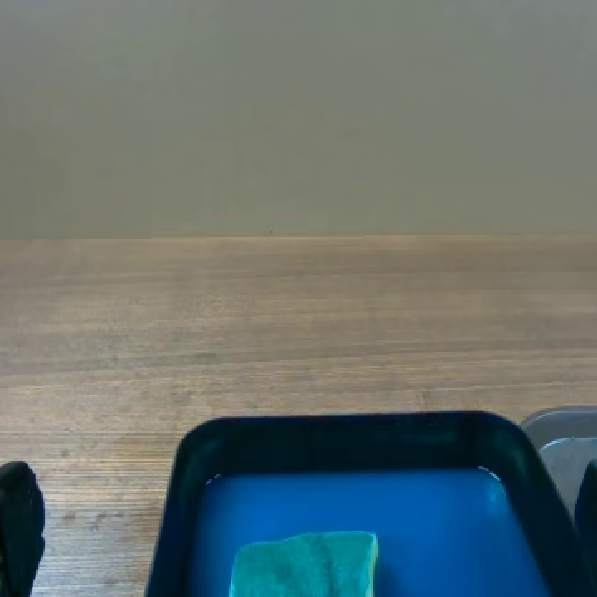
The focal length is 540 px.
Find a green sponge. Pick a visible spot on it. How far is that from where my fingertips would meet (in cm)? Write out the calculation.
Where the fingertips would meet: at (305, 490), depth ~ 9.5 cm
Green sponge: at (315, 564), depth ~ 23.3 cm
Ahead = object depth - fingertip depth = 23.3 - 9.5 = 13.8 cm
Right of the fingertips ~ 0.3 cm
Down from the fingertips ~ 8.1 cm
Distance = sqrt(ahead**2 + right**2 + down**2) = sqrt(13.8**2 + 0.3**2 + 8.1**2) = 16.0 cm
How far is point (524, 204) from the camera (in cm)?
60.9
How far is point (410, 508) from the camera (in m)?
0.290
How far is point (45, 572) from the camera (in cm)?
26.4
